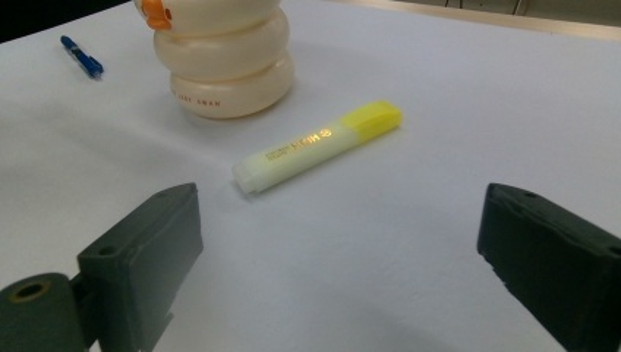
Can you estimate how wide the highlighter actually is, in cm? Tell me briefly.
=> The highlighter: about 2cm.
